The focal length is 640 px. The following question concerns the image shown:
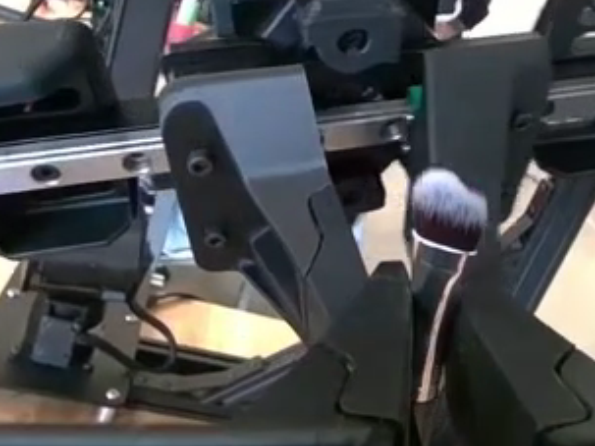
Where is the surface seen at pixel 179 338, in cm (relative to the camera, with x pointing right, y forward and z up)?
(-11.6, 66.2, -11.6)

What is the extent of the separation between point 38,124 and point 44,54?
0.075 ft

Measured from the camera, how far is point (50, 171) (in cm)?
15.2

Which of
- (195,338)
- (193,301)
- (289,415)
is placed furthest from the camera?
(193,301)

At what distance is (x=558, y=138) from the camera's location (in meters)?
0.18

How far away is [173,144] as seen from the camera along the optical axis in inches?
5.24

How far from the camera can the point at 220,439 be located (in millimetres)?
36

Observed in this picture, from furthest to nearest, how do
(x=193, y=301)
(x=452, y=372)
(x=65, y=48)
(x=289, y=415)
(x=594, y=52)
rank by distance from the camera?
(x=193, y=301), (x=594, y=52), (x=65, y=48), (x=452, y=372), (x=289, y=415)

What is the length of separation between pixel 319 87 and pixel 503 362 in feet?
0.32

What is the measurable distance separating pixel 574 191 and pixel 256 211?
1.457ft

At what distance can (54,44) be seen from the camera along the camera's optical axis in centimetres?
13.4

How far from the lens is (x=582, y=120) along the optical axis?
0.18 m

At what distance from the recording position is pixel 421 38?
149mm

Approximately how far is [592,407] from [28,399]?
54.7 cm

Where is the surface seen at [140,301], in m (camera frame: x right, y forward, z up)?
(-0.150, 0.638, -0.075)

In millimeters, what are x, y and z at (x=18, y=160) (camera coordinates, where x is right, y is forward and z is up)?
(-62, 147, 14)

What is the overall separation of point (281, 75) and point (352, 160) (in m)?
0.04

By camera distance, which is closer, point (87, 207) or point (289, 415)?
point (289, 415)

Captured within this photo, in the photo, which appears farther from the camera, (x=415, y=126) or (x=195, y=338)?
(x=195, y=338)

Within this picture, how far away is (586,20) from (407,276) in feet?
0.30

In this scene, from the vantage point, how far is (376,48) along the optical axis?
145 mm

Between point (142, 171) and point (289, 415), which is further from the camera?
point (142, 171)

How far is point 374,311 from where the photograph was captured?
0.08m
